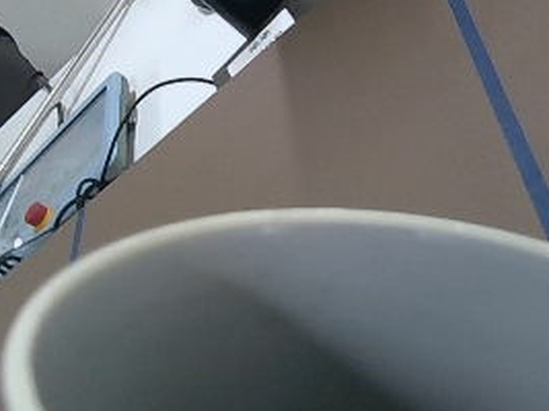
depth order point <299, 163> vs point <175, 27> - farther:
Point <175, 27>
depth at point <529, 245>:
141 millimeters
farther-by point <358, 27> vs point <243, 286>:
536 millimeters
point <130, 407> depth (from camera):
138 millimeters
